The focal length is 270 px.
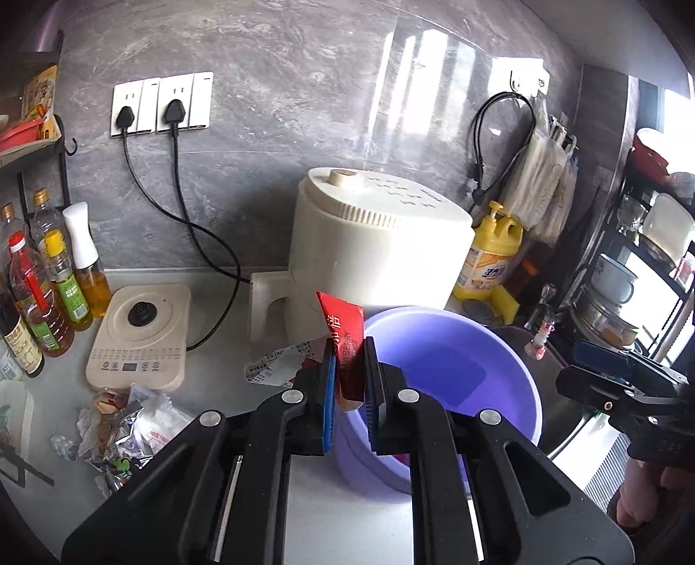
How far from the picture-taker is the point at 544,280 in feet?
1.83

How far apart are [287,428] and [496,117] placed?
0.60m

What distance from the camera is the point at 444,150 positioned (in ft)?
1.42

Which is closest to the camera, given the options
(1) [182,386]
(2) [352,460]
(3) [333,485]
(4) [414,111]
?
(2) [352,460]

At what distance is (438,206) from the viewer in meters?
0.29

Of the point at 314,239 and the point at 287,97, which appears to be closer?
the point at 314,239

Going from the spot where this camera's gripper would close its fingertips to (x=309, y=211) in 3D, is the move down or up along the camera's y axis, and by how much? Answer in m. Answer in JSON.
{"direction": "up", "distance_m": 0.101}

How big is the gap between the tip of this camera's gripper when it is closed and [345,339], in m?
0.02

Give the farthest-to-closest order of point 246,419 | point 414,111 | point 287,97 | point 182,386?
point 414,111 → point 287,97 → point 182,386 → point 246,419

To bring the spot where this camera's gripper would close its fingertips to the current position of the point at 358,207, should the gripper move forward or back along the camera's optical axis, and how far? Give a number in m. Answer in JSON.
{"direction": "forward", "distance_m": 0.091}

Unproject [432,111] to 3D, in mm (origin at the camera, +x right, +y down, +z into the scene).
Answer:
(150, -292, 385)

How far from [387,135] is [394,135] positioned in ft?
0.04

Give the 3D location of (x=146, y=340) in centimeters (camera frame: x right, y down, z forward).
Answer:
(-29.4, 9.1, 30.4)

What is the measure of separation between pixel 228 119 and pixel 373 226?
0.932 feet

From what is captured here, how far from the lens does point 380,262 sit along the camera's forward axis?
242 millimetres

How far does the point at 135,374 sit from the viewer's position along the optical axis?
0.25 meters

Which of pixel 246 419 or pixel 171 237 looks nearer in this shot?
pixel 246 419

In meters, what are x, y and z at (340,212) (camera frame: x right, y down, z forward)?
(-0.006, -0.057, 0.228)

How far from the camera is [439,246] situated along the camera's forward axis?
0.25 metres

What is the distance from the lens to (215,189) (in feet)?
1.21

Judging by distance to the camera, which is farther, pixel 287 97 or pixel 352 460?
pixel 287 97

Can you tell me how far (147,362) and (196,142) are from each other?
1.056 feet

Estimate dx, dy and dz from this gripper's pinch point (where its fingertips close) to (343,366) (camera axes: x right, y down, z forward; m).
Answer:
(-0.001, 0.001, -0.024)

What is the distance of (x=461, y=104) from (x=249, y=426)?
54.0cm

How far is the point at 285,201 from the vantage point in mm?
416

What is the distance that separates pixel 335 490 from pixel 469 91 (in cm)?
64.9

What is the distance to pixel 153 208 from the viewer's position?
0.34 meters
